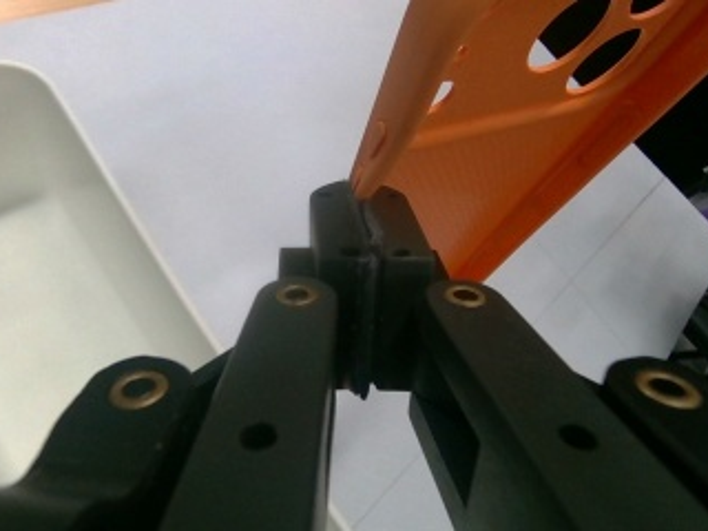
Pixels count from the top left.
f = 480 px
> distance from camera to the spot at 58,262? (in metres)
The distance from the camera to the spot at 58,262 is 0.255 m.
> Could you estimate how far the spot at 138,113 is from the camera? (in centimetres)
The z-distance from the camera to the spot at 138,113 is 31.6 cm.
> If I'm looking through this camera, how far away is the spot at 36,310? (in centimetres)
In camera coordinates, the spot at 36,310 has a depth of 24.1 cm.
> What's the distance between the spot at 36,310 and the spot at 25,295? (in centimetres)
From the spot at 36,310 to the spot at 25,295 it is 1.1 cm.
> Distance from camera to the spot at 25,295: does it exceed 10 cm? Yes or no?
Yes
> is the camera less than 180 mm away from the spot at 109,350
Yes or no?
No
